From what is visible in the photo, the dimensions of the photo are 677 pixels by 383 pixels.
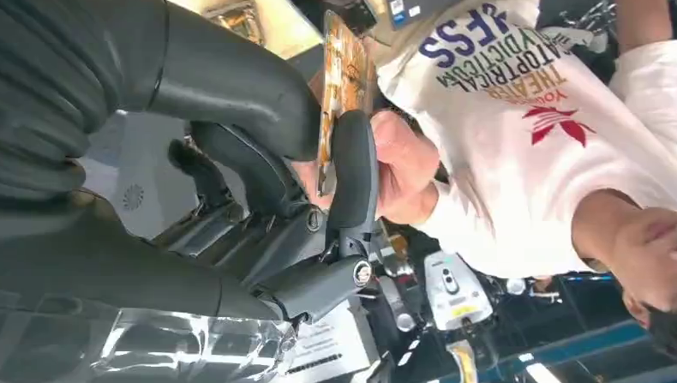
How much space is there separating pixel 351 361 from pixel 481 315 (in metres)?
4.327

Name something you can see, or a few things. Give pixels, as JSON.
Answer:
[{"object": "thin orange-patterned card", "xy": [341, 74]}]

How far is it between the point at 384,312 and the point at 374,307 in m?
0.186

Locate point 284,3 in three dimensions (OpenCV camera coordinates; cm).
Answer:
(-6.7, -23.1, 45.7)

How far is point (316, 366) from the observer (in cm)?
556.7

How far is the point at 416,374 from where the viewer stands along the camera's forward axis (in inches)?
222.63

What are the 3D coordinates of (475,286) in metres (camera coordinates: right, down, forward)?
(0.658, 0.459, 1.767)

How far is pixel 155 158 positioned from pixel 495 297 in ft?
5.385

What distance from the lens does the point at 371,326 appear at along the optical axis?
5831 mm

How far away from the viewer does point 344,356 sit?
5593mm

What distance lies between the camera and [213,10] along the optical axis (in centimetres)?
42.7

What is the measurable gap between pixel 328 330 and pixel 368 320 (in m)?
0.666

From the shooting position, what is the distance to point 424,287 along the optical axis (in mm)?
1855

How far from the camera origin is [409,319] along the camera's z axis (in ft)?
6.112

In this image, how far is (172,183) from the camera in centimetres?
135.4
